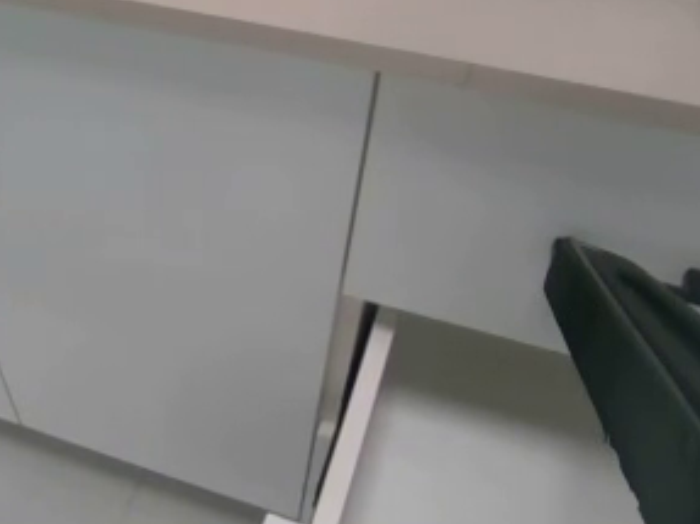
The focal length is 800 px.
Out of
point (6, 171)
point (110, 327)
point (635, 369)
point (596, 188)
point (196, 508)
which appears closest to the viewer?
point (635, 369)

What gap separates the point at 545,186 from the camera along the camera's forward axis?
20.57 inches

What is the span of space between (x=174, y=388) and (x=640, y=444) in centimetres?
71.4

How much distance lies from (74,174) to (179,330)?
0.182 m

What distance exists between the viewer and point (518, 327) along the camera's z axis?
0.615 meters

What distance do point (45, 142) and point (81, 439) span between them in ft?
1.502

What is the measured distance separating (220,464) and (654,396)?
0.804 m

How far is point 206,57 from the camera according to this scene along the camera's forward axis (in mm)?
504

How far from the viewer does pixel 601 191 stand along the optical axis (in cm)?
51.8

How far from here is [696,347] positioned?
11.3 cm

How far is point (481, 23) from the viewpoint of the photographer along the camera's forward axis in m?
0.491

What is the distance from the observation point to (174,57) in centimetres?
50.9

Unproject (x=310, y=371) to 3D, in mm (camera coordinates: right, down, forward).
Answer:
(-38, 95, 714)

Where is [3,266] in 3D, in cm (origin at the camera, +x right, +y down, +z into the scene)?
(-32.4, 0.3, 71.5)

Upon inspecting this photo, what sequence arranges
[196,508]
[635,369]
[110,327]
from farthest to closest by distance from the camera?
[196,508], [110,327], [635,369]

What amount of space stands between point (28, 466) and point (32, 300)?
38.7 cm

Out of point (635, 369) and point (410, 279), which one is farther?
point (410, 279)

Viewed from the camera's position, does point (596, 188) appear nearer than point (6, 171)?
Yes

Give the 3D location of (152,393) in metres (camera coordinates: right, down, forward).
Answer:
(-0.204, 0.133, 0.805)

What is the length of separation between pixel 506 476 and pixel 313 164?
36.1cm

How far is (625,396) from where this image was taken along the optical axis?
0.387 ft

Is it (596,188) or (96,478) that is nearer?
(596,188)

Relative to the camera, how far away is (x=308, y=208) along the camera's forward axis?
1.896ft
